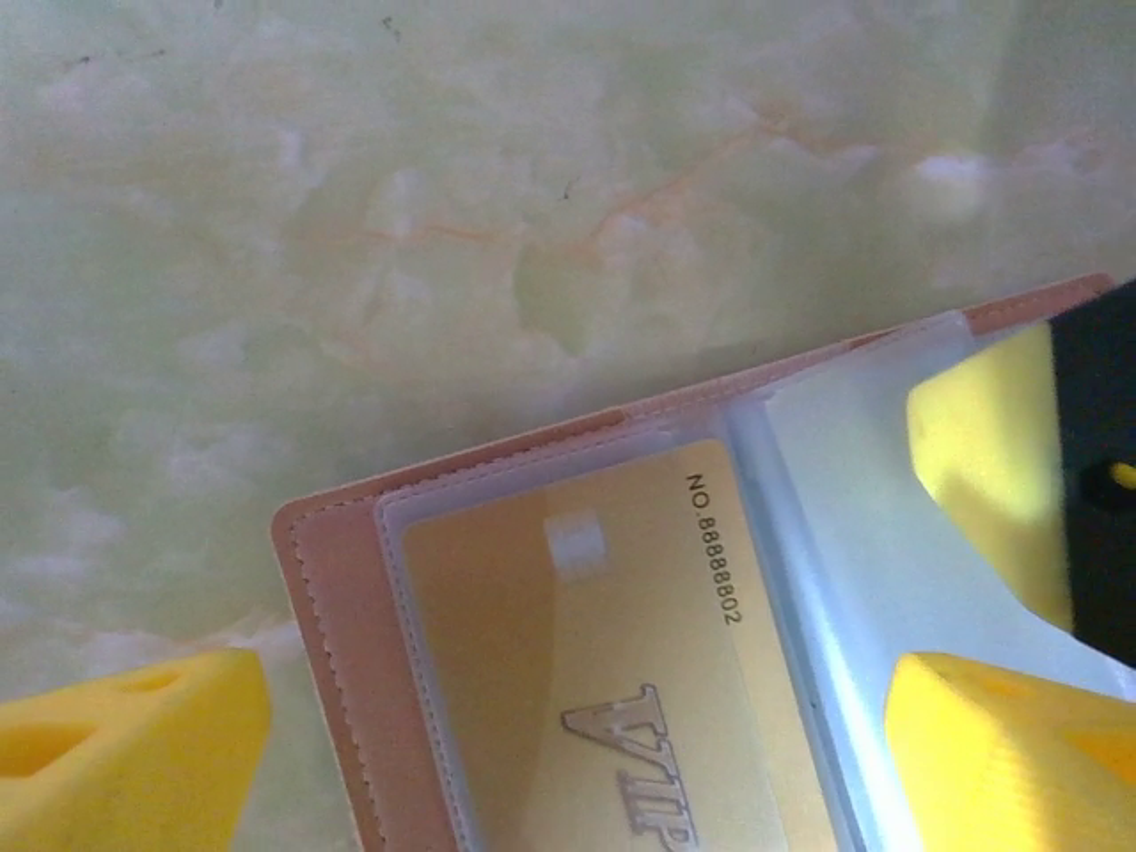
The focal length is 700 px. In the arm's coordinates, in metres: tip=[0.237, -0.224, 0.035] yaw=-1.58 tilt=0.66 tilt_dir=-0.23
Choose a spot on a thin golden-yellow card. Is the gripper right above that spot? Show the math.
Thin golden-yellow card: pixel (613, 705)
Where the gripper would land: (560, 626)
Offset right in the picture: about 0.009 m
Offset up in the picture: about -0.012 m
Picture right, in the arm's axes = (cos(yaw), sin(yaw)) = (cos(-1.58), sin(-1.58)) = (-0.009, -1.000)
Picture up, in the arm's axes = (-sin(yaw), cos(yaw)) = (1.000, -0.009)
Move = offset right * picture right + offset up * picture up = 0.009 * (-0.009, -1.000) + (-0.012) * (1.000, -0.009) = (-0.012, -0.009) m
Target = tip + move = (0.237, -0.224) + (-0.012, -0.009) = (0.225, -0.233) m
Length of the move = sqrt((-0.012)^2 + (-0.009)^2) = 0.015 m
Lined up (within 0.02 m)? 0.015 < 0.02, so yes
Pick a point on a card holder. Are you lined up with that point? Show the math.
Card holder: pixel (338, 540)
Where the gripper would land: (560, 626)
Offset right in the picture: about -0.036 m
Offset up in the picture: about 0.014 m
Picture right, in the arm's axes = (cos(yaw), sin(yaw)) = (cos(-1.58), sin(-1.58)) = (-0.009, -1.000)
Picture up, in the arm's axes = (-sin(yaw), cos(yaw)) = (1.000, -0.009)
Move = offset right * picture right + offset up * picture up = -0.036 * (-0.009, -1.000) + 0.014 * (1.000, -0.009) = (0.014, 0.036) m
Target = tip + move = (0.237, -0.224) + (0.014, 0.036) = (0.251, -0.188) m
Length of the move = sqrt(0.014^2 + 0.036^2) = 0.039 m
Lined up (within 0.02 m)? 0.039 >= 0.02, so no
